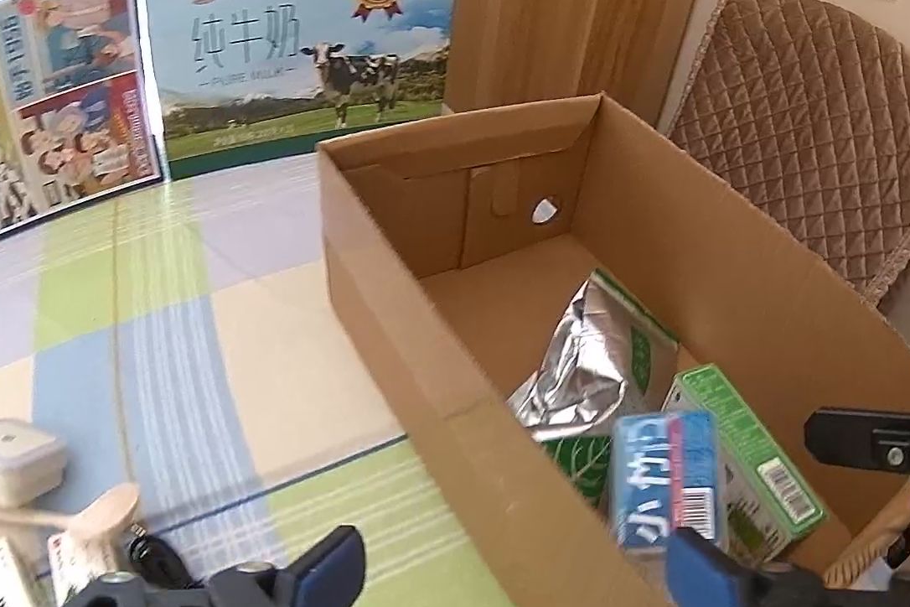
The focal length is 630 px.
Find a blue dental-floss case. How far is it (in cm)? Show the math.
Position in the image: (665, 488)
Edges: (608, 487), (718, 479)
Span in pixels = sqrt((718 - 608)^2 + (487 - 479)^2) = 110 px
True span ≈ 5.2 cm
Depth = focal length * true span / span in pixels = 630 * 5.2 / 110 = 29.8 cm
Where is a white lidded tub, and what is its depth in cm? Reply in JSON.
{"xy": [8, 454], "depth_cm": 25.4}
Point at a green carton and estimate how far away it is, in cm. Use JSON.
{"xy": [748, 454], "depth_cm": 31.9}
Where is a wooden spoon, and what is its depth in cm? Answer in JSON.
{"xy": [86, 512], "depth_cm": 26.8}
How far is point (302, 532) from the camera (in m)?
0.318
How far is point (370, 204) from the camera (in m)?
0.374
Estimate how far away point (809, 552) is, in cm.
34.6
